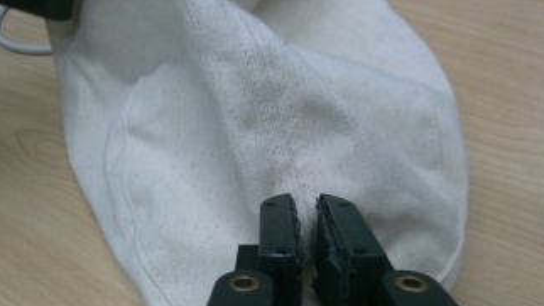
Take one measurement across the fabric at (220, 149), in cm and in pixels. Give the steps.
True span ≈ 18.6 cm
Edges: (77, 174), (455, 109)
Apparent span = √((455 - 77)² + (174 - 109)²) = 384 px
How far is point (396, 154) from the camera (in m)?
0.13
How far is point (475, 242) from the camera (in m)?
0.16
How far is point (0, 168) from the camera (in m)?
0.21
